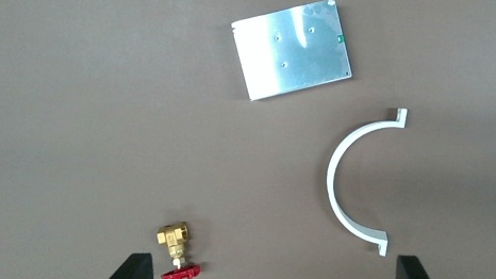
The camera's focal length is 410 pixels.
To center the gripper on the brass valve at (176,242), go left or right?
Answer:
left
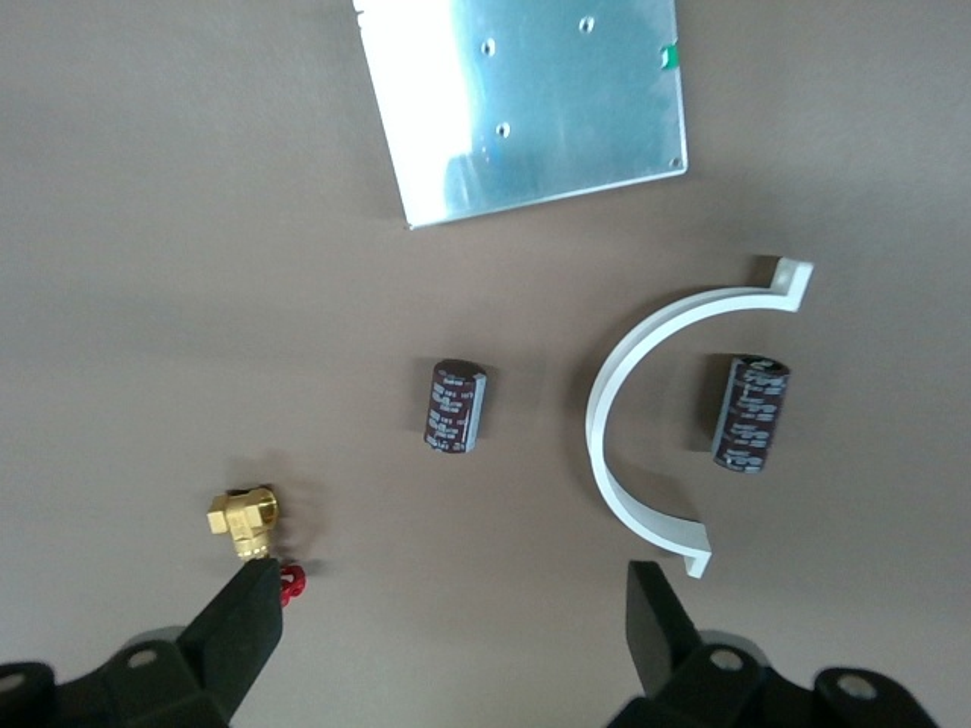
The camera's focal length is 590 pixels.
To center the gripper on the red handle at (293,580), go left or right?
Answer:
left
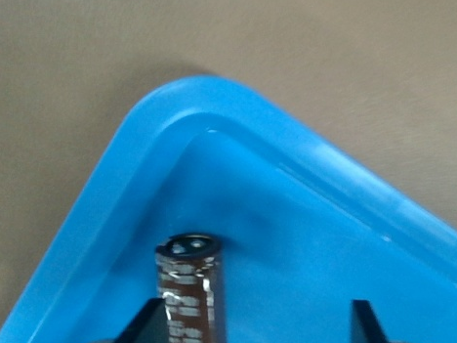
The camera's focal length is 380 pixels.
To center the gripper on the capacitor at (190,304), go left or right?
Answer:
left
